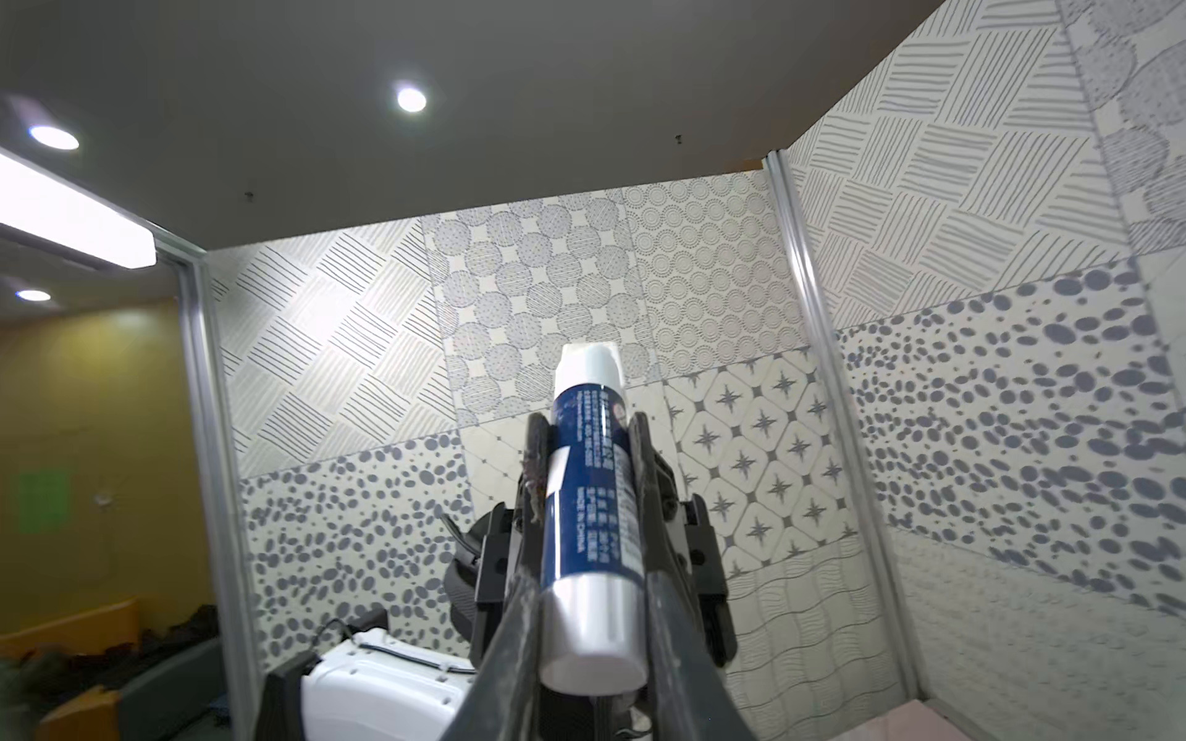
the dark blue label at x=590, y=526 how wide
2.3 centimeters

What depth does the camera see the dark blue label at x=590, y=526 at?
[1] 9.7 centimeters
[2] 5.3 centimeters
1

